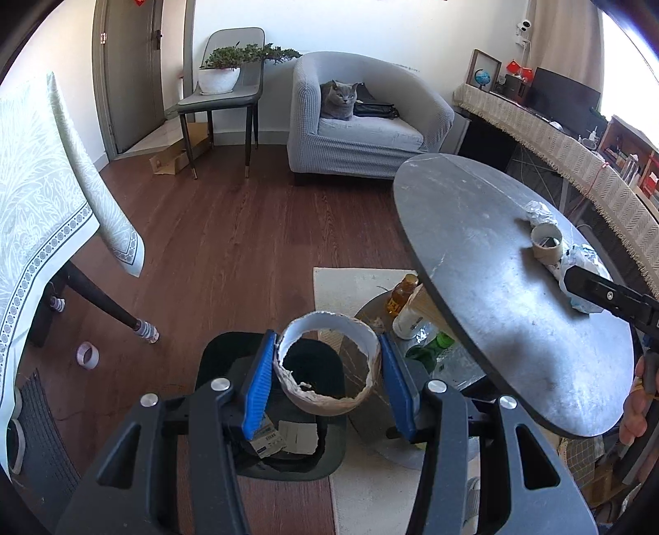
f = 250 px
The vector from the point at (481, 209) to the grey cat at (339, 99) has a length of 82.2 cm.
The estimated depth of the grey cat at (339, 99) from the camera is 81.3 cm.
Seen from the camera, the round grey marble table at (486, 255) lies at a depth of 20.3 cm.
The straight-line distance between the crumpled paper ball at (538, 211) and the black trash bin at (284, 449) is 64.8 cm.
